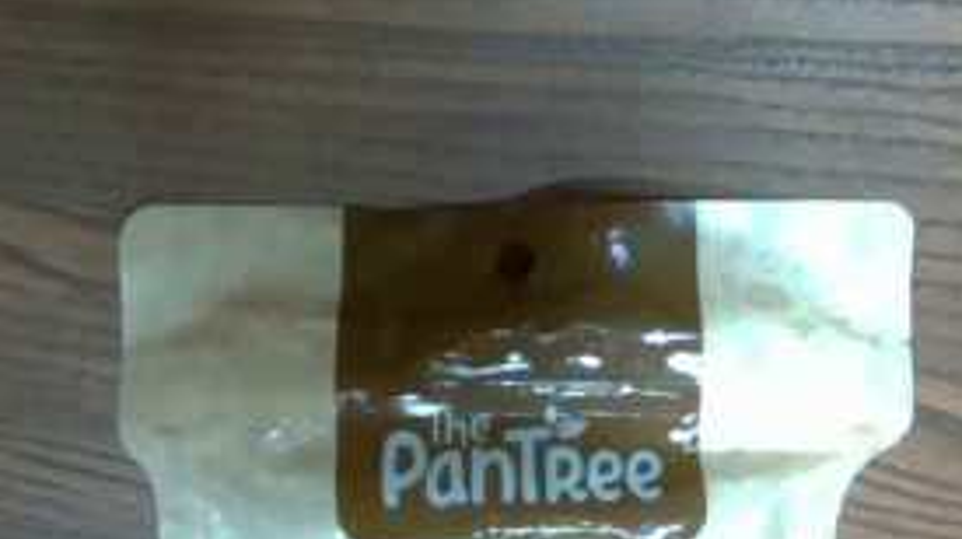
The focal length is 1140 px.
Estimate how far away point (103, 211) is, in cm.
22.5
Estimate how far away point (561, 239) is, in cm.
22.0
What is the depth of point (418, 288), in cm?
21.9
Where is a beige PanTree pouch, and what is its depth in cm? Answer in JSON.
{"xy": [508, 418], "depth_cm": 21.5}
